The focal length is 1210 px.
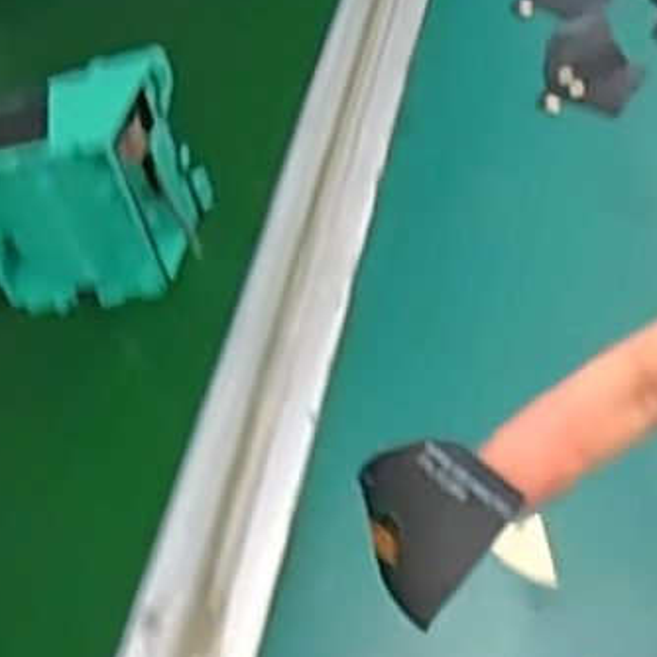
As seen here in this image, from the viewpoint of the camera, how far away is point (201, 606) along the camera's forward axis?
35.7 centimetres

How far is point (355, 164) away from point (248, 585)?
16.1 centimetres

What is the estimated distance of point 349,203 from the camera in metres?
0.437

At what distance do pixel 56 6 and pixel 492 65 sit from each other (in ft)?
0.735

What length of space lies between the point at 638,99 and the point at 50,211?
21.5 centimetres

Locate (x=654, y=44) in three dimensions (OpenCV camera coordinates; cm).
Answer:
(12.7, -11.1, 45.7)

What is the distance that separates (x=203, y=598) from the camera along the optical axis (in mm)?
358

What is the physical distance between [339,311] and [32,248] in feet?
0.344

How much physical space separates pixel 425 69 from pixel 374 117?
34mm

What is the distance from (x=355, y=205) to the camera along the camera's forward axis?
437 millimetres

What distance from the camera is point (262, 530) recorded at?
1.212ft

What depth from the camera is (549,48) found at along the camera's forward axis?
0.464m

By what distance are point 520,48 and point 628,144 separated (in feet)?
0.213

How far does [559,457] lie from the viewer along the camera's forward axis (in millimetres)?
220

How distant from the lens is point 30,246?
41.8 centimetres

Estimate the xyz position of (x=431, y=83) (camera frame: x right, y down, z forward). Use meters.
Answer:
(0.040, -0.096, 0.466)

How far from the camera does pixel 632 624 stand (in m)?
0.332

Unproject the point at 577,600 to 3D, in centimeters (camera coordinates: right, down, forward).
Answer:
(6.9, 7.5, 33.9)
